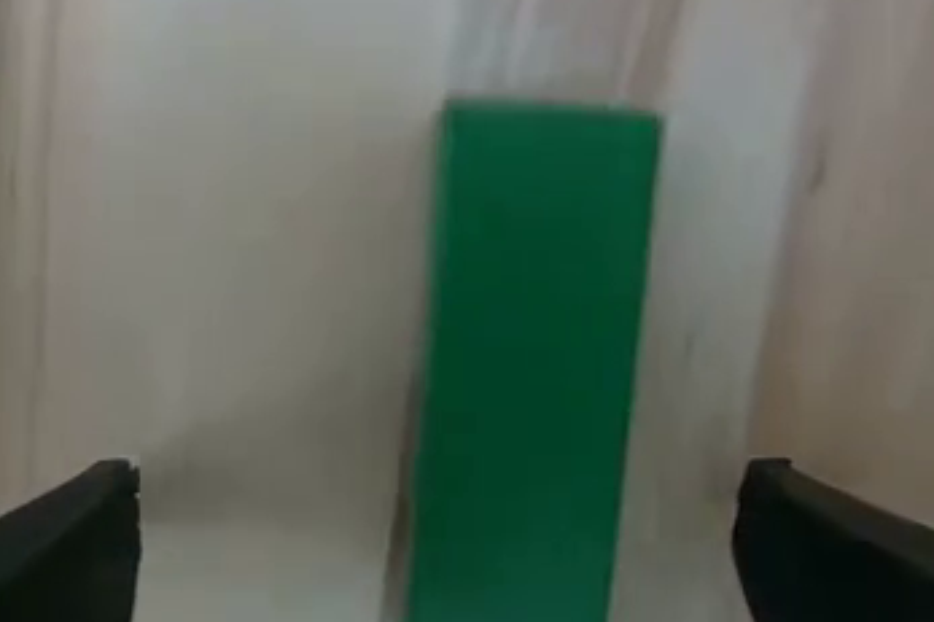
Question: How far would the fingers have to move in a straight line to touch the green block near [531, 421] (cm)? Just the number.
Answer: 1.8

